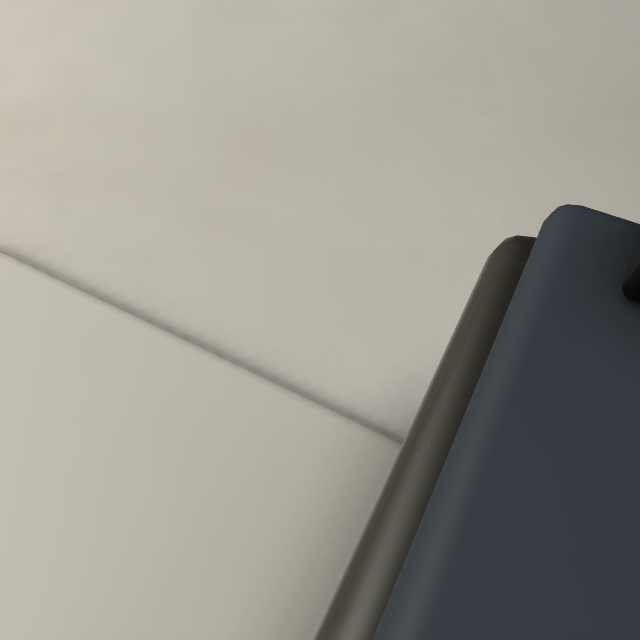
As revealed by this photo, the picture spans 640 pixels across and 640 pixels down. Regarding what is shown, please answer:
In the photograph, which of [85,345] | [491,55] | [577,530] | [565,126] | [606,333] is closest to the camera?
[577,530]

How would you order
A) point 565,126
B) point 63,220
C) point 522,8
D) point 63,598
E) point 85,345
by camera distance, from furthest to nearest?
point 522,8 → point 565,126 → point 63,220 → point 85,345 → point 63,598

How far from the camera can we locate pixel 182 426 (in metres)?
0.254

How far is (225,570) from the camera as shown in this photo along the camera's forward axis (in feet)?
0.725

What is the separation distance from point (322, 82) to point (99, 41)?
201 mm

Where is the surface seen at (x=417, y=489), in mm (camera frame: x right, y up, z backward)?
(21, -36, -113)

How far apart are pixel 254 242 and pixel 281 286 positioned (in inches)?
1.51

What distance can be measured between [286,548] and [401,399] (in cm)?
9.3

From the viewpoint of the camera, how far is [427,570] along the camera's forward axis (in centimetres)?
9.2

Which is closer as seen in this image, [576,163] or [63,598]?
[63,598]

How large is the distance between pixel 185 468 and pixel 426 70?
0.346 meters

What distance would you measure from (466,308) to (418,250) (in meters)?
0.184

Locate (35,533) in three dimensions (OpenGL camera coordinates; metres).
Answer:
(-0.124, -0.093, -0.231)

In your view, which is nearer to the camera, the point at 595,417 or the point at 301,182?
the point at 595,417

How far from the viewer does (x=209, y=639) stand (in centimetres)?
20.8

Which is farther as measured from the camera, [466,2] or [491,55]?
[466,2]

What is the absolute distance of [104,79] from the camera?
0.424 meters

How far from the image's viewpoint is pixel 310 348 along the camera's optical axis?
0.290m

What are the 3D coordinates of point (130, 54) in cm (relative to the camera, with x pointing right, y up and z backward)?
(-15.7, 22.0, -44.0)

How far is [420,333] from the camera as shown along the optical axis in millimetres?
293

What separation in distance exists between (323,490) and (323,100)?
0.957 feet

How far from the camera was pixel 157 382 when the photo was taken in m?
0.267

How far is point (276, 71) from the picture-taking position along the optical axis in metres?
0.421
